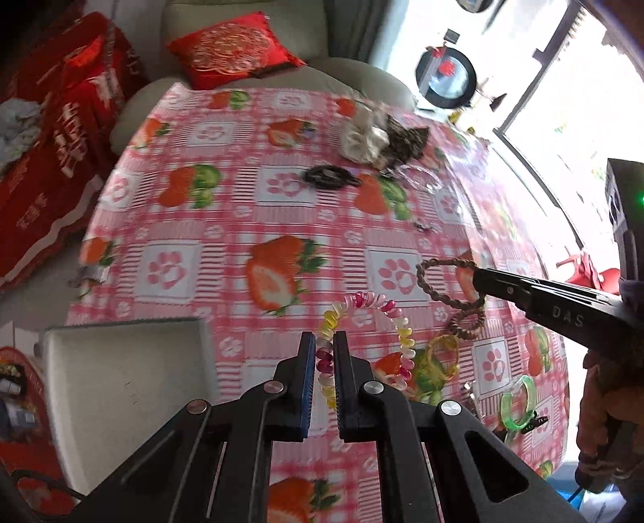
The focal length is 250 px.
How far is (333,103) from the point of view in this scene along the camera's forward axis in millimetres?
416

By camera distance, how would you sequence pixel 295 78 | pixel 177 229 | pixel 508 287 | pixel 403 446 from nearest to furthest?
pixel 403 446 < pixel 508 287 < pixel 177 229 < pixel 295 78

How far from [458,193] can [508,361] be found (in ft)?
0.920

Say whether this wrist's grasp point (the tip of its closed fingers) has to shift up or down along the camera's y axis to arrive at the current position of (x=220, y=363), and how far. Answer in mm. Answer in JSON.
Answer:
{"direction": "down", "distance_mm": 46}

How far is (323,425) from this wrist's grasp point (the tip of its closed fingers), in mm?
120

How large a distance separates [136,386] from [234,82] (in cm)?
85.4

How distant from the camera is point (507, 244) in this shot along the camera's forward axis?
34.7 cm

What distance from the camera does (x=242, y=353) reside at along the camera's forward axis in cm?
21.0

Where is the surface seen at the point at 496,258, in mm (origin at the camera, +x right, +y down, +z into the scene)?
(271, -27, 325)

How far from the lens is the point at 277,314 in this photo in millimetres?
231

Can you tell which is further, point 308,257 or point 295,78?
point 295,78

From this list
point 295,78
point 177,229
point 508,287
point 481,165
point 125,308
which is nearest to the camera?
point 508,287

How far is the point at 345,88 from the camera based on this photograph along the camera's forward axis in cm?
62.3

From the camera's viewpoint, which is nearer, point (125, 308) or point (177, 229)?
point (125, 308)

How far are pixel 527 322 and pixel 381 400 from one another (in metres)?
0.377

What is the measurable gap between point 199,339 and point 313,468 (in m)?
0.159

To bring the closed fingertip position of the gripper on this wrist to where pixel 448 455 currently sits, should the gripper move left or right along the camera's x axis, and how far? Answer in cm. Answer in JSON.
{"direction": "right", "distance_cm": 3.1}

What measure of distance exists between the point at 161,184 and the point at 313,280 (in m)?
0.247

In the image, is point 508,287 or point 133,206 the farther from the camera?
point 133,206

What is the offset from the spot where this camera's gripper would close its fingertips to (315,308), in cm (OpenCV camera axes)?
(-0.9, -0.2, 11.0)

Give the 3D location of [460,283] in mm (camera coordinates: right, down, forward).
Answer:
(176, 11, 288)

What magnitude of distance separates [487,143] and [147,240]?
770 millimetres

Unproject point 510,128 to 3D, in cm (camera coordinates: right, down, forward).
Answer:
(177.7, -139.6, 155.7)

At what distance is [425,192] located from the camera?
1.141 feet

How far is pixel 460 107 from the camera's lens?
1217 millimetres

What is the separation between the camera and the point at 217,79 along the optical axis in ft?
1.873

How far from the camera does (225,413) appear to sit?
0.198ft
